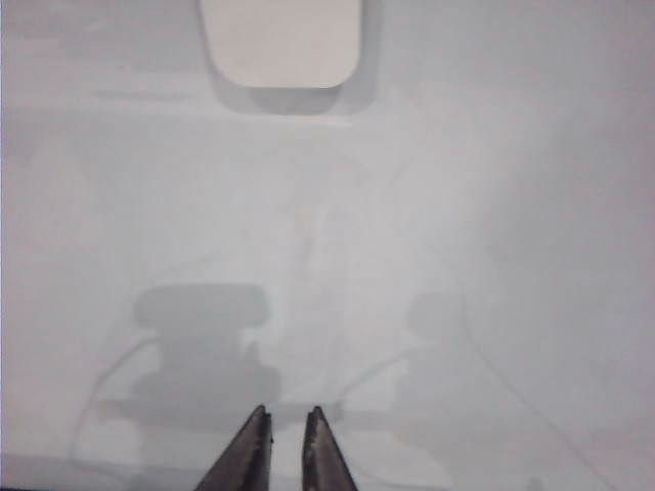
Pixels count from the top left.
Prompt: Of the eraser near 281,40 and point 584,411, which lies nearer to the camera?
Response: the eraser near 281,40

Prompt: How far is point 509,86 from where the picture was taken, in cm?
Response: about 20.6 cm

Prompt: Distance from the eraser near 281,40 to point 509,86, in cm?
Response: about 10.1 cm

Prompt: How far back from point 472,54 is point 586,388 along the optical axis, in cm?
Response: about 4.9 cm

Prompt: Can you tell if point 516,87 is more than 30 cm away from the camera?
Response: nope

